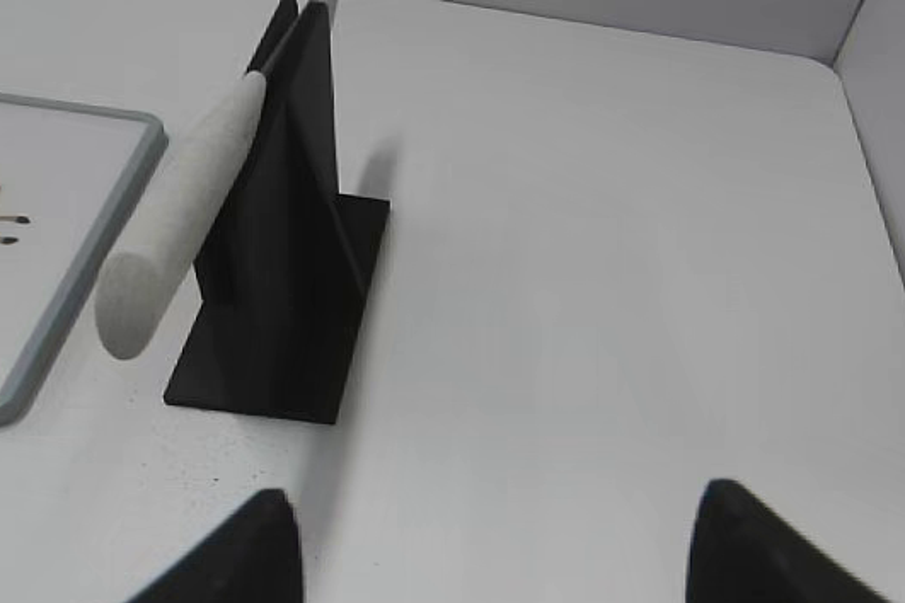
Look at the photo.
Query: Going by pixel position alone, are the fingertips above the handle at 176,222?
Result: no
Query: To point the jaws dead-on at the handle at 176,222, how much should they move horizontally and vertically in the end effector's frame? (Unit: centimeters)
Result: left by 9.7 and up by 1.0
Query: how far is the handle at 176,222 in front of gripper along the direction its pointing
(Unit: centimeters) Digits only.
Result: 15.9
